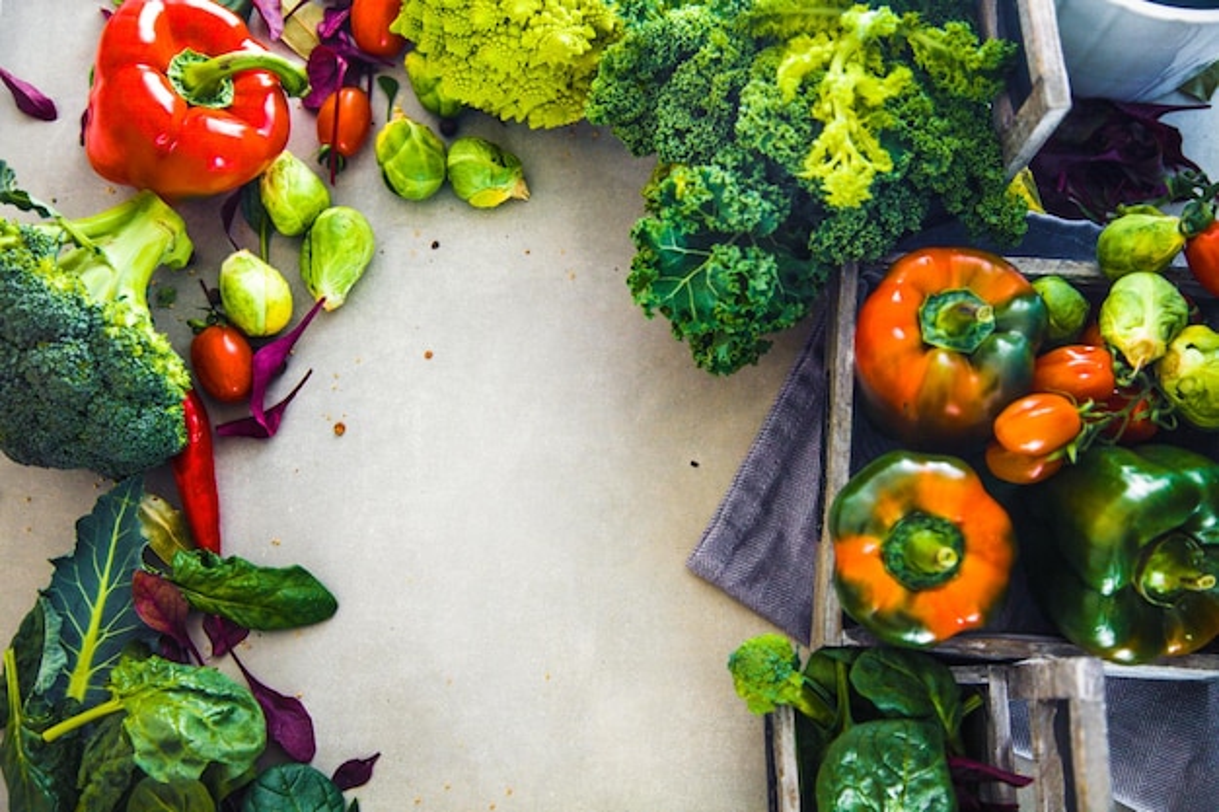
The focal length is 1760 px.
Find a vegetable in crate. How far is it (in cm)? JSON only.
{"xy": [947, 345], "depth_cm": 73.2}
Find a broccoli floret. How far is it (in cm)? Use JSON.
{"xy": [775, 678], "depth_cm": 74.2}
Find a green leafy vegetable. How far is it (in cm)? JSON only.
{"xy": [100, 592], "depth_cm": 80.8}
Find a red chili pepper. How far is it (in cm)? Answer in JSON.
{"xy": [199, 476], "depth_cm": 82.9}
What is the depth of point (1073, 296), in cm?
75.4
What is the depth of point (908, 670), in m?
0.735
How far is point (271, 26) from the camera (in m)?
0.881
